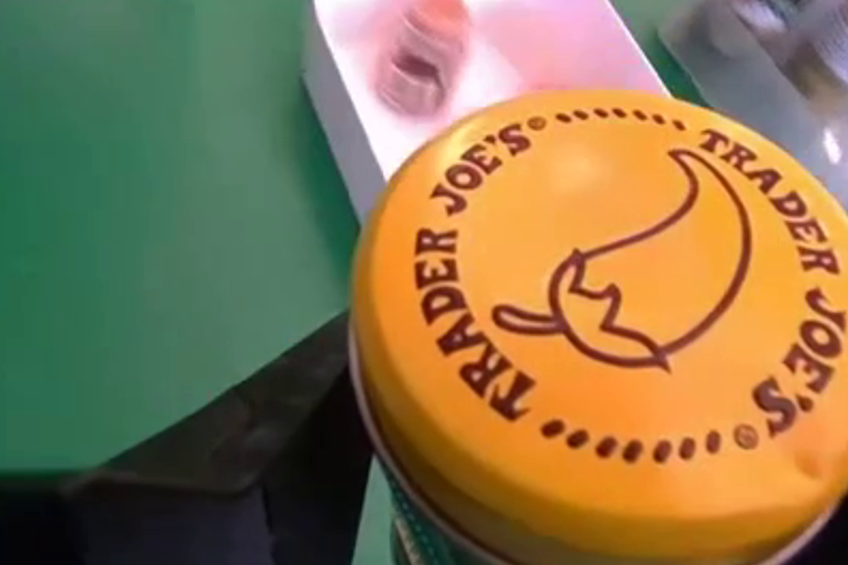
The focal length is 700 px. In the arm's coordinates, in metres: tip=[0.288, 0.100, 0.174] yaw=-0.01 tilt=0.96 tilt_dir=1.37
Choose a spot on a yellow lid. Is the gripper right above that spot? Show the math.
Yellow lid: at (626, 317)
Spot straight below the gripper: (550, 337)
Error right in the picture ≈ -0.008 m, ignoring height (the point only appears right of the landing spot because of the viewpoint)
Error up in the picture ≈ -0.016 m, ignoring height (the point only appears above the landing spot because of the viewpoint)
Picture right, in the arm's axes = (cos(yaw), sin(yaw)) = (cos(-0.01), sin(-0.01)) = (1.000, -0.010)
Picture up, in the arm's axes = (-sin(yaw), cos(yaw)) = (0.010, 1.000)
Move = error right × picture right + error up × picture up = -0.008 × (1.000, -0.010) + (-0.016) × (0.010, 1.000) = (-0.008, -0.016) m
Target = tip + move = (0.288, 0.100) + (-0.008, -0.016) = (0.280, 0.084) m
Length of the move = √((-0.008)² + (-0.016)²) = 0.018 m
Lined up (within 0.02 m)? 0.018 < 0.02, so yes
